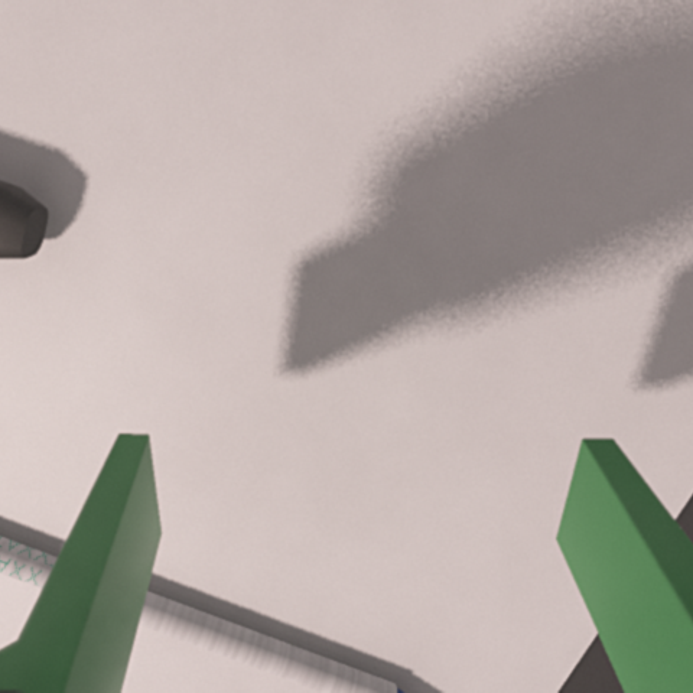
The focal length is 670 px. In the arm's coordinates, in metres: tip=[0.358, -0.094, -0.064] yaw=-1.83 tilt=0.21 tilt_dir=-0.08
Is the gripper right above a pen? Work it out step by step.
Pen: pixel (155, 609)
Where the gripper would land: (353, 408)
Gap right in the picture ≈ -0.045 m
Gap up in the picture ≈ -0.049 m
Picture right, in the arm's axes = (cos(yaw), sin(yaw)) = (cos(-1.83), sin(-1.83)) = (-0.256, -0.967)
Picture up, in the arm's axes = (-sin(yaw), cos(yaw)) = (0.967, -0.256)
Move = gap right × picture right + gap up × picture up = -0.045 × (-0.256, -0.967) + (-0.049) × (0.967, -0.256) = (-0.036, 0.056) m
Goal = tip + move = (0.358, -0.094) + (-0.036, 0.056) = (0.322, -0.038) m
Length of the move = √((-0.036)² + 0.056²) = 0.067 m
Lined up (within 0.02 m)? 0.067 ≥ 0.02, so no
